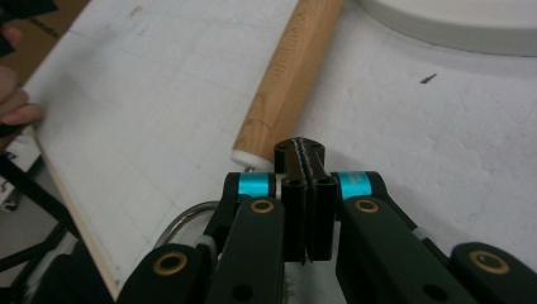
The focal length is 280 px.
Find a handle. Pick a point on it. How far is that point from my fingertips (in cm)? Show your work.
Where the fingertips would meet: pixel (289, 172), depth ~ 11.2 cm
Handle: pixel (285, 85), depth ~ 12.3 cm
Forward = object depth - fingertip depth = 12.3 - 11.2 = 1.1 cm
Right of the fingertips ~ -0.1 cm
Down from the fingertips ~ -3.8 cm
Total distance = sqrt(forward**2 + right**2 + down**2) = sqrt(1.1**2 + (-0.1)**2 + (-3.8)**2) = 4.0 cm
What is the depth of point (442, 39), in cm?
10.8
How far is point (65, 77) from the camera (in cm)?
32.3
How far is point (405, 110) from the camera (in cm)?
10.7
